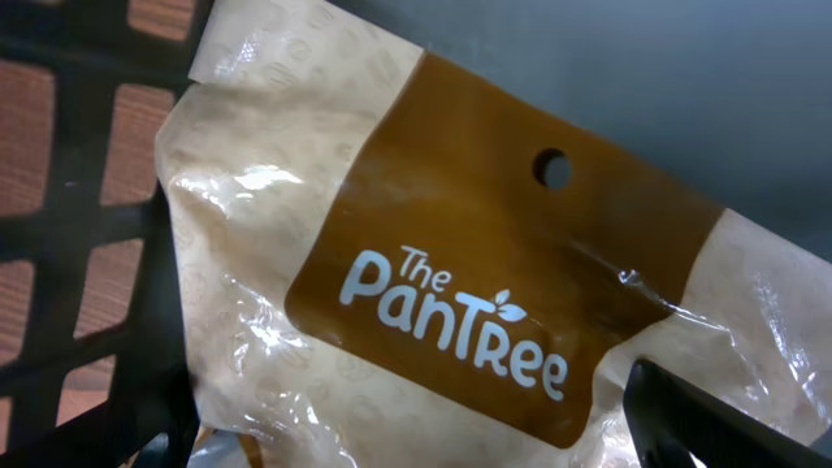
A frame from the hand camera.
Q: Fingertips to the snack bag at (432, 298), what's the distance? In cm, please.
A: About 2.3cm
